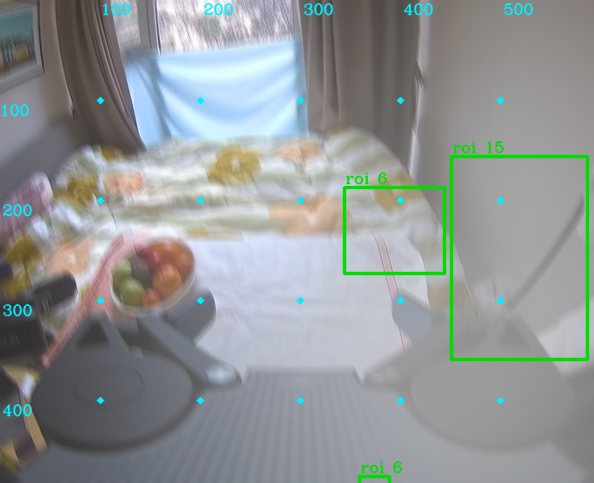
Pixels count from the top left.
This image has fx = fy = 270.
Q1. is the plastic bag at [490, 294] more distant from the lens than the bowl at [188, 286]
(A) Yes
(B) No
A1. A

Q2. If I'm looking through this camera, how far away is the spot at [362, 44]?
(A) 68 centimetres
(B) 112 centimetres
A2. B

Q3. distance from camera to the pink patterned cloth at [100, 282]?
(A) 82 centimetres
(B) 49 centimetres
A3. B

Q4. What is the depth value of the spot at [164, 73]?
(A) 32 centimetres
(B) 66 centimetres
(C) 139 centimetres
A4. C

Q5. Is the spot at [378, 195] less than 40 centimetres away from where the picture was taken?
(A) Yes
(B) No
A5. B

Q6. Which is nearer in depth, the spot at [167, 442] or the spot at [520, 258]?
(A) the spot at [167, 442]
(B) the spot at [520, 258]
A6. A

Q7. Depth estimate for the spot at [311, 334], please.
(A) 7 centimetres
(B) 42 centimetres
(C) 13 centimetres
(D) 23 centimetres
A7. B

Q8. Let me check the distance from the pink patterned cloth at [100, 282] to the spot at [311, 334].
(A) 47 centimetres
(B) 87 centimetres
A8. A

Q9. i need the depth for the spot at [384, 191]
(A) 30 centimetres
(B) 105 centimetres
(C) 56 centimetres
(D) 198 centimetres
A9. B

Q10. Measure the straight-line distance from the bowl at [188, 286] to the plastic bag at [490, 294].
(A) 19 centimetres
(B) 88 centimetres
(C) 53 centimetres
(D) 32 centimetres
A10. B

